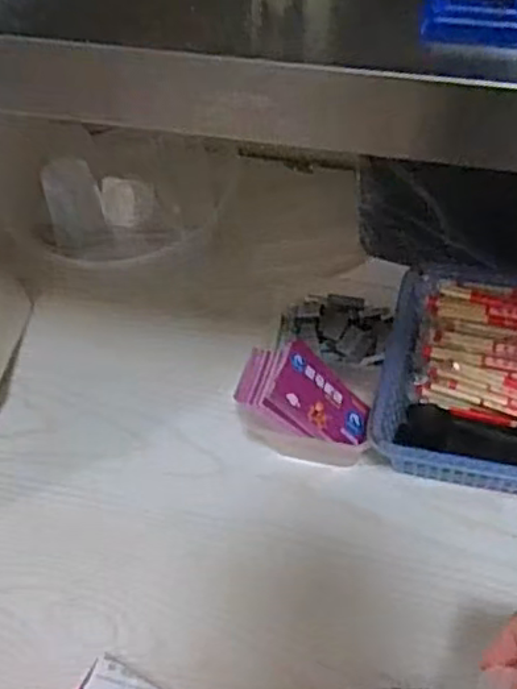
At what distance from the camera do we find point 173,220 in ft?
2.419

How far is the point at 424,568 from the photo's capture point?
0.552 meters

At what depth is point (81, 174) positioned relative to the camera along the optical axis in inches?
27.80

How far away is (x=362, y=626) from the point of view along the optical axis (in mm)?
537

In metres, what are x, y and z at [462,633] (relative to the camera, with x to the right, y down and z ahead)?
(0.147, 0.208, 0.518)

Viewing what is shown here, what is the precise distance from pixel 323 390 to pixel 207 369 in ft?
0.418

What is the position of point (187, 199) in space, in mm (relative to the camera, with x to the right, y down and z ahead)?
(-66, -137, 732)

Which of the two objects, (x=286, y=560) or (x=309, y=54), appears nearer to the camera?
(x=309, y=54)

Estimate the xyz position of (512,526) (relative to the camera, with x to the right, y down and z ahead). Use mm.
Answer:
(197, 141, 561)

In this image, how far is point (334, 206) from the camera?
75.7 cm

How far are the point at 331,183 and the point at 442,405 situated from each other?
0.909ft

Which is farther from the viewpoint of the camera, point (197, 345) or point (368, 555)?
point (197, 345)

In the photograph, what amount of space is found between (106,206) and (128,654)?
0.407 meters

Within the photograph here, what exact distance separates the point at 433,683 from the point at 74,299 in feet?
1.540

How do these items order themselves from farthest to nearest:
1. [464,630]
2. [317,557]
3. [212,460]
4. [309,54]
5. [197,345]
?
[197,345], [212,460], [317,557], [464,630], [309,54]

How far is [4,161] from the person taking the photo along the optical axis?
703mm

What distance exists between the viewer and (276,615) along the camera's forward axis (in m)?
0.550

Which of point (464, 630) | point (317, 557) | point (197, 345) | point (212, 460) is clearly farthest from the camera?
point (197, 345)

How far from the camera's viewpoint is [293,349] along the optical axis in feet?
1.935

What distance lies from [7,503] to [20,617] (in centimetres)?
9.8

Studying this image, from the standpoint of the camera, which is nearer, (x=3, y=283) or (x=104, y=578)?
(x=104, y=578)

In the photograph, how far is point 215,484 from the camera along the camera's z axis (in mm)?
617

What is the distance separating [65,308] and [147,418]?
146 millimetres
